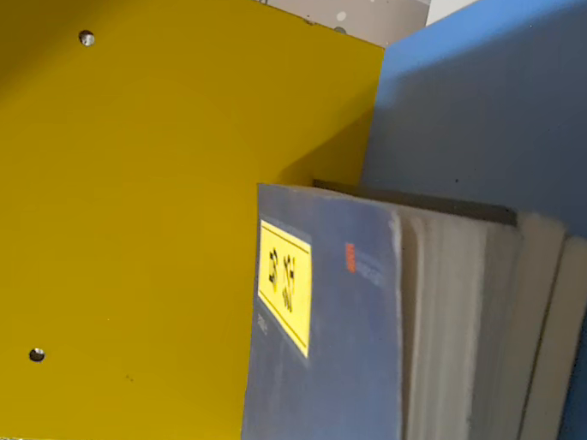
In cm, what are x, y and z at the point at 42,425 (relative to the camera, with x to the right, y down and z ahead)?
(-10.7, 8.7, 28.0)

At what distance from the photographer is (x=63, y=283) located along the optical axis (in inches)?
10.90

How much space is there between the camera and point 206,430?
0.963 ft

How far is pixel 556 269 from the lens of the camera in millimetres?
114

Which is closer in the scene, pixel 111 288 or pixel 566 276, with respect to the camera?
pixel 566 276

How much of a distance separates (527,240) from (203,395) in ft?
0.705

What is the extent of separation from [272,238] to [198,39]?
0.324 feet

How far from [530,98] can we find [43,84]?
0.659ft

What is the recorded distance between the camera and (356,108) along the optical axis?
0.293 m

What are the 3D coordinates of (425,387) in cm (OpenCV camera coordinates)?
(2.1, 2.4, 8.5)

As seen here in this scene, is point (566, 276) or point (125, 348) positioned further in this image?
point (125, 348)

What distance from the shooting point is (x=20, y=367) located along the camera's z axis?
27.6 centimetres

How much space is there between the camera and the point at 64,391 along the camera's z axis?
280mm

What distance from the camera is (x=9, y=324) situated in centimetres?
27.4

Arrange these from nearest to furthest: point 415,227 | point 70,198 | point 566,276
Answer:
1. point 415,227
2. point 566,276
3. point 70,198

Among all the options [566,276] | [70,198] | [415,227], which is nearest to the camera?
[415,227]

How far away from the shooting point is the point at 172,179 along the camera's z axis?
281mm

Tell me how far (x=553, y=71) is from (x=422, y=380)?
0.099 meters

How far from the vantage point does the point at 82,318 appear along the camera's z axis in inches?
10.98

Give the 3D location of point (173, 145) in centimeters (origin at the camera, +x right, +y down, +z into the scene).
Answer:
(-4.9, -3.0, 28.0)

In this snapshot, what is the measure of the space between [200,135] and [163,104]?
1.9cm

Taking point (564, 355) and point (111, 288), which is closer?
point (564, 355)

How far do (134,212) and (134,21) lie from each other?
0.249ft
